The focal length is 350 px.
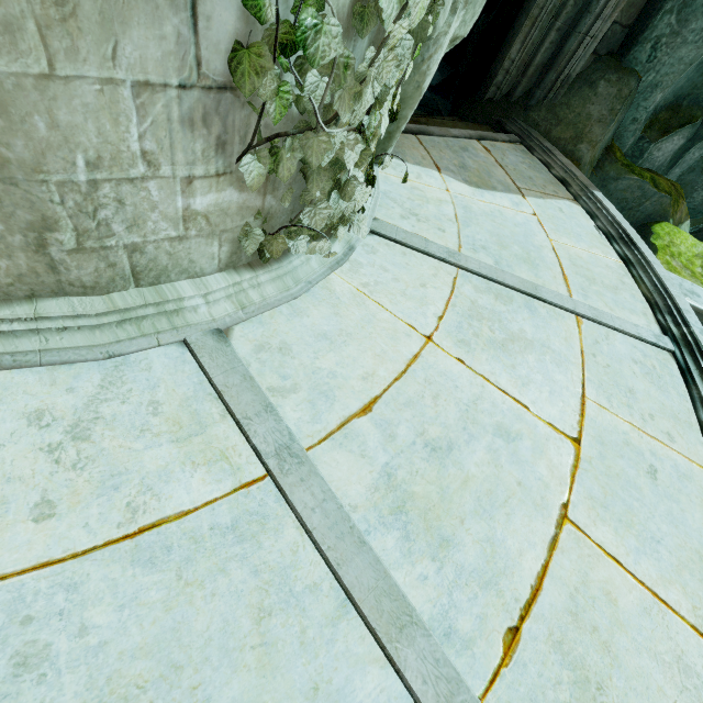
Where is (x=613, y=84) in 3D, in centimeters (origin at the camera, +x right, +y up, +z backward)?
(462, 471, -620)

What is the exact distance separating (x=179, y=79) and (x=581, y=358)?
3.73 meters

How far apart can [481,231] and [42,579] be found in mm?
4638

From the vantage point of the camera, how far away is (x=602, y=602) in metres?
2.11

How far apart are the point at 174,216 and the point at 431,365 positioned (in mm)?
1984

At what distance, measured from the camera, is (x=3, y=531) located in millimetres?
1483

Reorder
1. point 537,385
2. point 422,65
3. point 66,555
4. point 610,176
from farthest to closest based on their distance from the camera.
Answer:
point 610,176 > point 422,65 > point 537,385 > point 66,555

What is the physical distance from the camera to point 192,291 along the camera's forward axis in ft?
7.32

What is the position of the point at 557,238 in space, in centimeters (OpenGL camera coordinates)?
(279, 153, -477)

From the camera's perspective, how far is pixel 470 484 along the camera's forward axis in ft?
7.47

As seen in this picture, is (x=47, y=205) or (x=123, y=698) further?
(x=47, y=205)

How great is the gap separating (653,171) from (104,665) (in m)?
10.7

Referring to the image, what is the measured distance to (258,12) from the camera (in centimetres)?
137

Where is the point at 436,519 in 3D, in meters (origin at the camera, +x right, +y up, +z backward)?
(0.50, -0.99, -2.08)

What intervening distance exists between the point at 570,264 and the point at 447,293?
88.7 inches

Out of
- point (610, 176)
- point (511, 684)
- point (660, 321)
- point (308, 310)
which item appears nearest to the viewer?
point (511, 684)

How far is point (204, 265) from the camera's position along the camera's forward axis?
225cm

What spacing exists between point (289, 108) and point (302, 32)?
36cm

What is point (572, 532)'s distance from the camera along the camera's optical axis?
91.0 inches

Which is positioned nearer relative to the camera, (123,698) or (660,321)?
(123,698)

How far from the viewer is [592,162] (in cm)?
689

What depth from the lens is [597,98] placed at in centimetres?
633

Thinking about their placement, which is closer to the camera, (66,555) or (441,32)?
(66,555)
